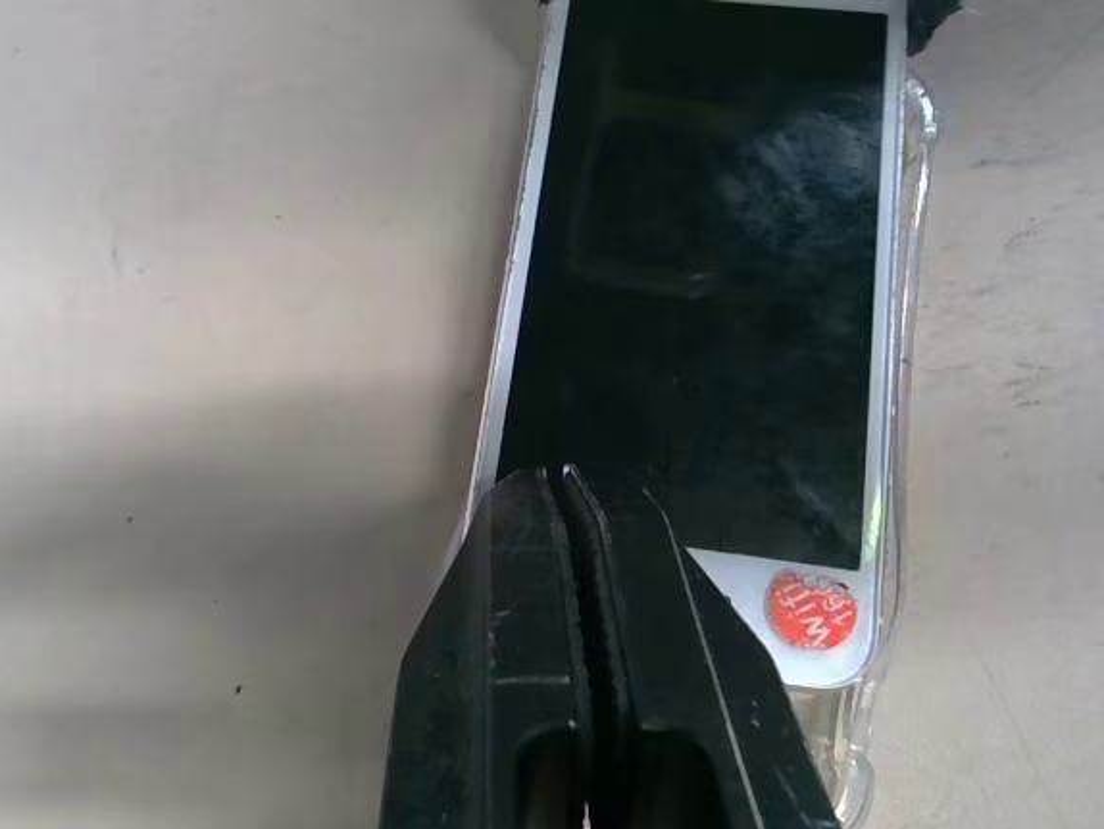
(1) How much is the width of the red round sticker? Tell me briefly.
Solution: Roughly 0.4 inches.
(2) What distance is the red round sticker from the camera at? Tell me briefly.
Solution: The red round sticker sits about 3.8 inches away.
